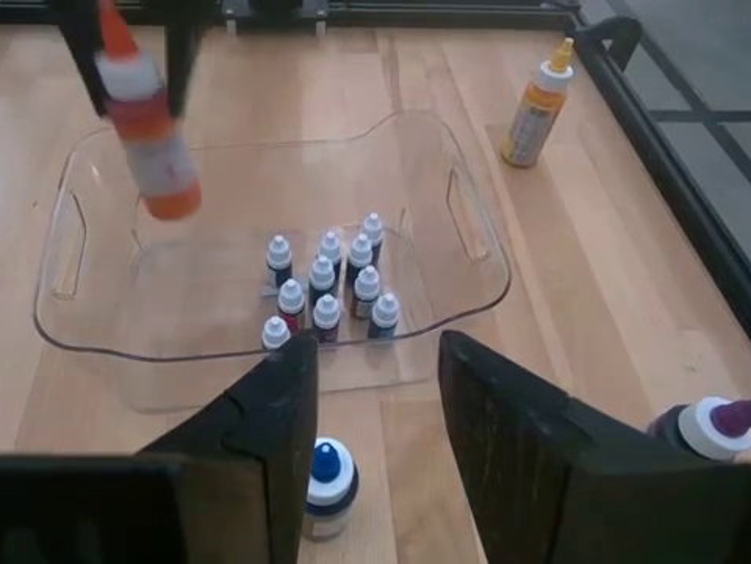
Which of the orange bottle at pixel (538, 102) and the purple-tipped bottle at pixel (711, 431) is closer to the fingertips?
purple-tipped bottle
